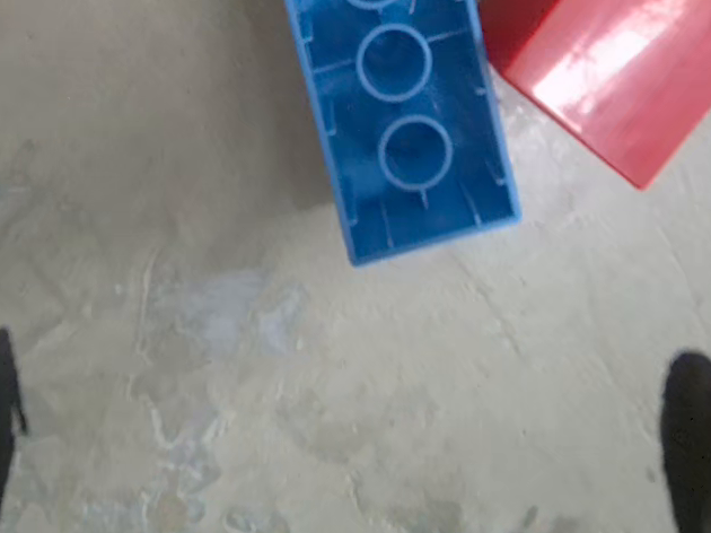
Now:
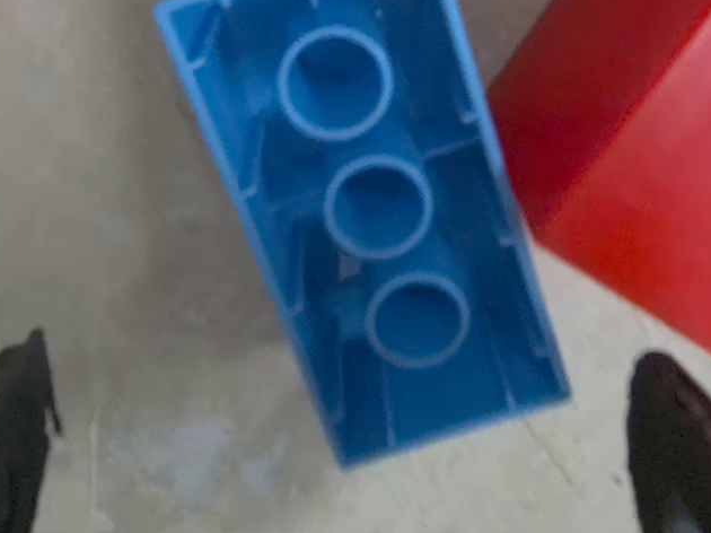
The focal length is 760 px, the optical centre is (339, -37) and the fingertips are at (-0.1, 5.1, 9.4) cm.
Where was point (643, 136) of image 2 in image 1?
[573, 11]
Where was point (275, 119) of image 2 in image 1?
out of view
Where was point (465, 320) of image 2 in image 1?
[449, 155]
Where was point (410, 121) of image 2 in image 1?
[418, 8]
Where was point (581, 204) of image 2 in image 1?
[531, 55]
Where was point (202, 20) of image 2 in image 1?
out of view
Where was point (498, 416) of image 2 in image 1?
[469, 231]
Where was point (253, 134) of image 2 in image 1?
[309, 10]
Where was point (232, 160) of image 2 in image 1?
[298, 15]
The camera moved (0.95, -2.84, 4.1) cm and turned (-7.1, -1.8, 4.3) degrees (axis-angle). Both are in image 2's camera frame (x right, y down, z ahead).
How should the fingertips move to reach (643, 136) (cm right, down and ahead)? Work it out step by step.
Match in image 1: (573, 11)
Lens distortion: small
Without the rotation = (573, 11) rotated by (7.1, 1.8, -4.3) degrees = (599, -102)
Disparity in y = -102 − 136 = -238 px
Pixels from centre = -102 − (-37) = -65 px
Depth = (focal length × move down − pixels from centre × move ahead) / disparity = (760 × (-2.84) − (-65) × 4.1) / (-238) = (-2158.4 − (-266.5)) / (-238) = -1891.9 / (-238) = 7.9 cm
Right of the camera = (x − centre x) × depth / focal length = (643 − 339) × 7.9 / 760 = 3.2 cm
Down from the camera = (y − centre y) × depth / focal length = (136 − (-37)) × 7.9 / 760 = 1.8 cm
Offset = (right, down, depth) − fingertips = (3.2, 1.8, 7.9) − (-0.1, 5.1, 9.4) = (3.3, -3.3, -1.5) cm
Between the fingers? no
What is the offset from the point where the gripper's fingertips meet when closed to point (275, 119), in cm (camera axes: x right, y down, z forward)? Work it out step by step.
Match in image 1: out of view, so can't triangulate
Depth ≈ 9.8 cm
Right of the camera = (x − centre x) × depth / focal length = (275 − 339) × 9.8 / 760 = -0.8 cm
Down from the camera = (y − centre y) × depth / focal length = (119 − (-37)) × 9.8 / 760 = 2.0 cm
Offset = (right, down, depth) − fingertips = (-0.8, 2.0, 9.8) − (-0.1, 5.1, 9.4) = (-0.7, -3.1, 0.4) cm
Between the fingers? no
